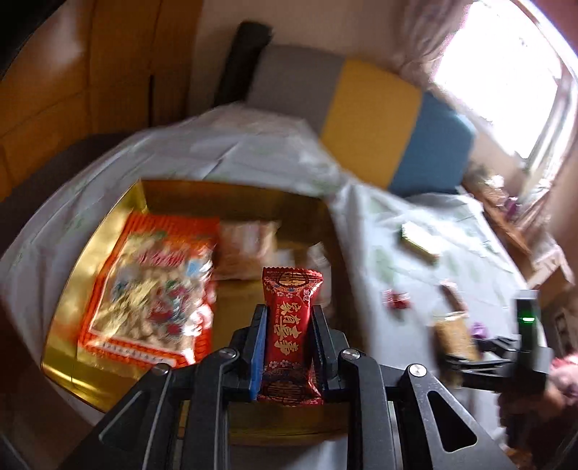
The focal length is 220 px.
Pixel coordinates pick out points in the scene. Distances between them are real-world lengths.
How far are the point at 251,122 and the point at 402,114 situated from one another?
651 mm

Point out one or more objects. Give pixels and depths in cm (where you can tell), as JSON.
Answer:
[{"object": "pale wrapped pastry", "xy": [246, 250], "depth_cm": 23.1}, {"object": "red snack packet", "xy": [289, 325], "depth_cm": 9.9}, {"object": "gold-lined gift box", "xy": [72, 325]}]

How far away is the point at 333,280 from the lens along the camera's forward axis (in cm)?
23.7

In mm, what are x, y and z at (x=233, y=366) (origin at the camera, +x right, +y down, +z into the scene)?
(-19, 41, 70)

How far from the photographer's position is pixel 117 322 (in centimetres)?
15.7

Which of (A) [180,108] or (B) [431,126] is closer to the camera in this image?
(B) [431,126]

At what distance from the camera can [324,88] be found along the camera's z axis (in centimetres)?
73.6

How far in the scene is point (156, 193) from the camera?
26.3cm

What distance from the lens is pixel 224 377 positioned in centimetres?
6.4

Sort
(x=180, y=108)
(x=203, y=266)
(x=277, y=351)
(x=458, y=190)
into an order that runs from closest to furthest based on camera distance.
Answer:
(x=277, y=351)
(x=203, y=266)
(x=458, y=190)
(x=180, y=108)

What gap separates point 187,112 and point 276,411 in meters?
1.53

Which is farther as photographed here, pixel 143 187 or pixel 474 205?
pixel 474 205

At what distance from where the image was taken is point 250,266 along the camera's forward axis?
0.725 feet

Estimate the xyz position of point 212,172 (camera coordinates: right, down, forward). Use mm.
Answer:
(-135, -144, 366)

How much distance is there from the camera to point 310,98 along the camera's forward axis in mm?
772

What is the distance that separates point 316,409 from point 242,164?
40.7cm

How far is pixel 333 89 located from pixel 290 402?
1011mm

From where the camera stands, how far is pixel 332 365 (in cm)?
7.0
